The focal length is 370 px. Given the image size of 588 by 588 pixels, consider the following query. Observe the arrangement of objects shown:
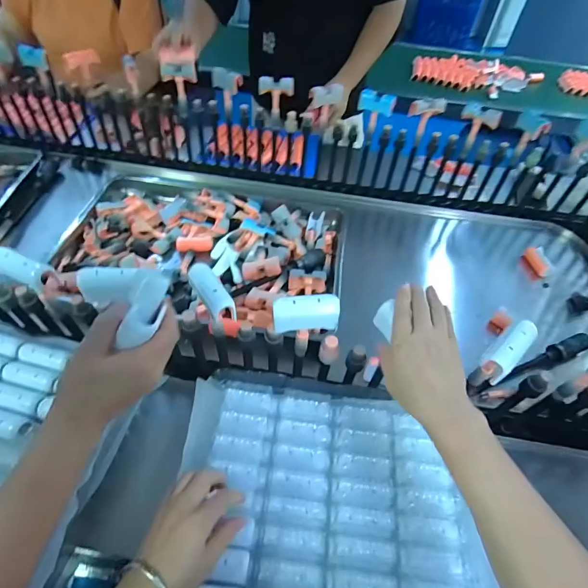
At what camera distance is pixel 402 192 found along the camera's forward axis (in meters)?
0.970

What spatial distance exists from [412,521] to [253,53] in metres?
1.238

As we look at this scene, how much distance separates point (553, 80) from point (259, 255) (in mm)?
1807

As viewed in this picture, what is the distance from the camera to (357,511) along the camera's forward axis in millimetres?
441

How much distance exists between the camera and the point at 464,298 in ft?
3.744

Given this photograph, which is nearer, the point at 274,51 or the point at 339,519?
the point at 339,519

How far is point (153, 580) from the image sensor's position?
31.5 centimetres

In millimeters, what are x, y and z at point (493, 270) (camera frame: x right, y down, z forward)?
(575, -67, 1058)

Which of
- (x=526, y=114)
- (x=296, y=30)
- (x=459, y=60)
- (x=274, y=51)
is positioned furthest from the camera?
(x=459, y=60)

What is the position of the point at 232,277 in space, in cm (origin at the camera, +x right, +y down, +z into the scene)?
(-12.5, -3.3, 74.5)

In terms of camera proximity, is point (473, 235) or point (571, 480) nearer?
point (571, 480)

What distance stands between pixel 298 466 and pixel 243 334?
185 mm

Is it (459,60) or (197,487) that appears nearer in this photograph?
(197,487)

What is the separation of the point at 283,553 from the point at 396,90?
1825 millimetres

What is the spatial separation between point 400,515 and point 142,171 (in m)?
1.019

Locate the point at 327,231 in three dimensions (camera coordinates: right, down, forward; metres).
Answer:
(0.081, -0.149, 0.879)

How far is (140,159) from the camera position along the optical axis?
3.316 ft

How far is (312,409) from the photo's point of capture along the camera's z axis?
20.63 inches

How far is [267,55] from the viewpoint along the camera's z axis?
1.063 m

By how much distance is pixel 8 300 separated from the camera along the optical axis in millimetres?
505

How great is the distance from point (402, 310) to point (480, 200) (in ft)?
2.300

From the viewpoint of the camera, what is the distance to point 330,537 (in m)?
0.425

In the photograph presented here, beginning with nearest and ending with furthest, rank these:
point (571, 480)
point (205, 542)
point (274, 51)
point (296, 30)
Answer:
point (205, 542) < point (571, 480) < point (296, 30) < point (274, 51)
